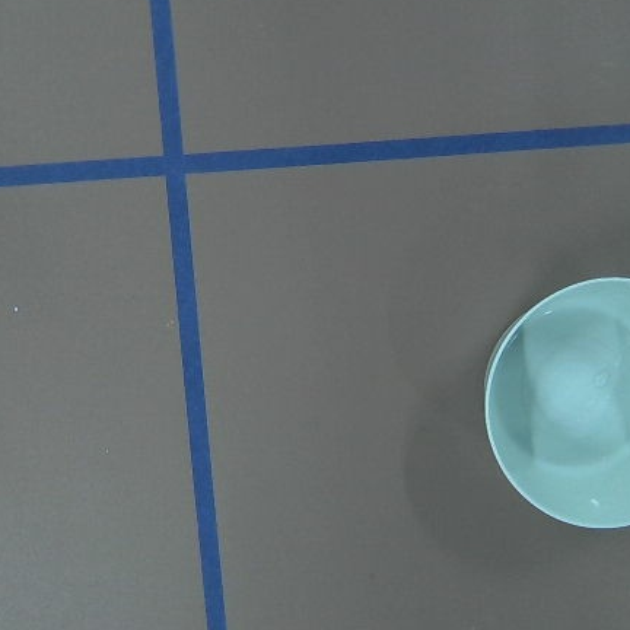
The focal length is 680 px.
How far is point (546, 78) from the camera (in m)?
0.359
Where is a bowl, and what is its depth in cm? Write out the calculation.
Position in the image: (608, 400)
Opposite edges: (608, 277), (608, 527)
Size in the image = 527 - 277 = 250 px
Physical size ≈ 13.0 cm
Distance from the camera = focal length * physical size / size in the image = 680 * 13.0 / 250 = 35.4 cm
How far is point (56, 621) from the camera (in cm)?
36.3
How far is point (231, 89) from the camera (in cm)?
35.1
